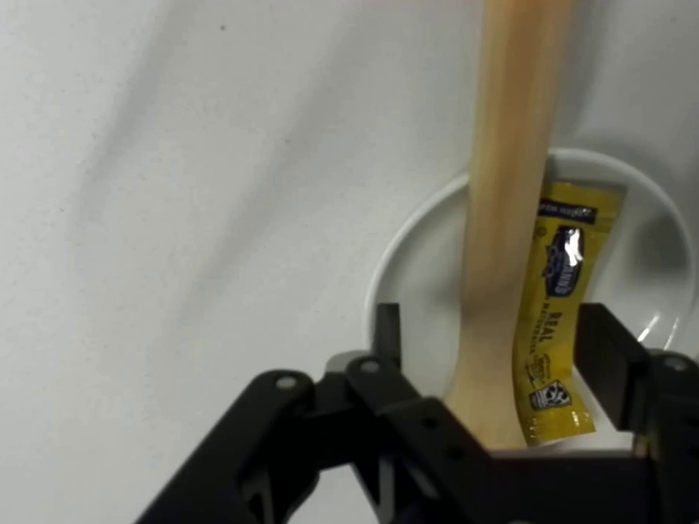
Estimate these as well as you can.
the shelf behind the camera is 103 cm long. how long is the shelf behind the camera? the shelf behind the camera is 103 cm long.
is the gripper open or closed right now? it's open
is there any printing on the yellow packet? yes, the yellow packet has printing on it.
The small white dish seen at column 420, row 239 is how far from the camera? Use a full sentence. The small white dish seen at column 420, row 239 has a depth from the camera of 7.3 inches.
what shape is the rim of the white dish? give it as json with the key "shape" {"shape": "round"}
